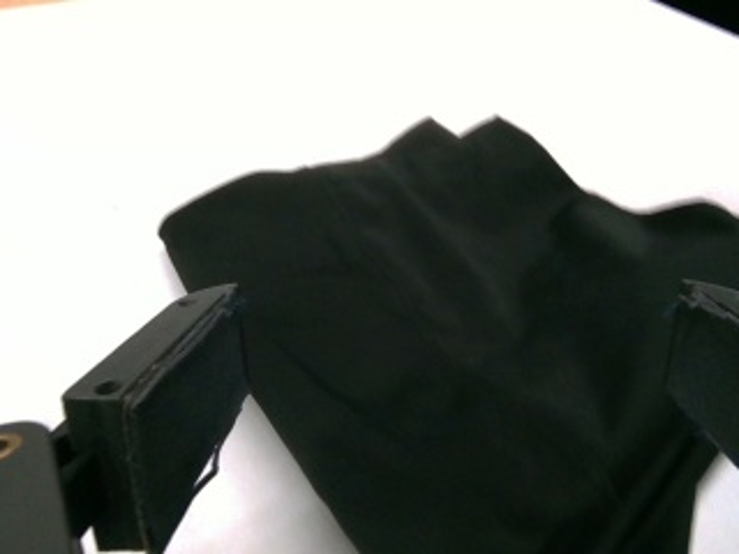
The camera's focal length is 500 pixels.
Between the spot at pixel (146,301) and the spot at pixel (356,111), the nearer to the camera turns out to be the spot at pixel (146,301).
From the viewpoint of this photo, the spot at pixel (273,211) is 0.216 meters away.
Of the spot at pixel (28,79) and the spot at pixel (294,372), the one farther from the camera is the spot at pixel (28,79).
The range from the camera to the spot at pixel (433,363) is 0.175 meters.
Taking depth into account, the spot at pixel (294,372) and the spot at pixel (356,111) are 0.176 meters apart.
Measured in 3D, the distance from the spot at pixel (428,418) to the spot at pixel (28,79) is 0.295 meters.
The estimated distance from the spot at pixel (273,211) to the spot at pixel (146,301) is 0.061 meters.
